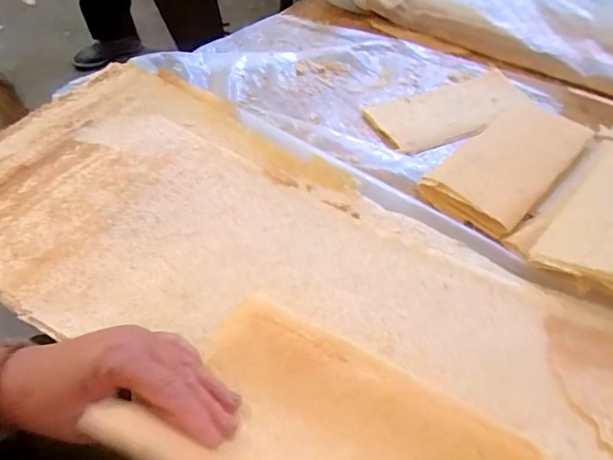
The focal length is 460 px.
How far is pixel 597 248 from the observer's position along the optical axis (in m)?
0.464

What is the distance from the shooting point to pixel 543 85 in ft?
2.517

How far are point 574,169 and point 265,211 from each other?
415 mm

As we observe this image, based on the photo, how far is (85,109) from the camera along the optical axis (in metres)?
0.570

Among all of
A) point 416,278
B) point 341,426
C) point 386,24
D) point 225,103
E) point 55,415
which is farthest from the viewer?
point 386,24

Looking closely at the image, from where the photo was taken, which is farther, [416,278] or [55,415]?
[416,278]

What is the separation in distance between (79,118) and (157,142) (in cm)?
10.6

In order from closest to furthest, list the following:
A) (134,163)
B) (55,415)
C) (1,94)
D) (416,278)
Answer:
(55,415)
(416,278)
(134,163)
(1,94)

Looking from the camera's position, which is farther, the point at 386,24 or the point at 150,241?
the point at 386,24

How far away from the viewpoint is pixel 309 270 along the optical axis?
461mm

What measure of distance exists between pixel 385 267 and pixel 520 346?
139 millimetres

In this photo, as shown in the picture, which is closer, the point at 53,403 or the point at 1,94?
the point at 53,403

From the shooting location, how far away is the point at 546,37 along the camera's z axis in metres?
0.785

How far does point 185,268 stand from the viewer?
0.451 m

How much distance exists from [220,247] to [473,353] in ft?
0.844

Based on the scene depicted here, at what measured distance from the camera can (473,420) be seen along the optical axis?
0.360m

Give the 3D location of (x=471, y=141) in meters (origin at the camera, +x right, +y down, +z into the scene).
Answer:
(0.225, -0.120, 0.633)

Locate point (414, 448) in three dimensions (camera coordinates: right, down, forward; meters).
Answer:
(0.081, 0.163, 0.346)

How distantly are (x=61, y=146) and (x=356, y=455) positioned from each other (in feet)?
1.479

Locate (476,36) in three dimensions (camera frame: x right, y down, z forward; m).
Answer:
(0.303, -0.343, 0.823)

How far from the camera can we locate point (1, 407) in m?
0.294

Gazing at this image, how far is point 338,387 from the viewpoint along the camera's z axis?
1.223ft

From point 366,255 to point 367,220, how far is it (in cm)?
4.8
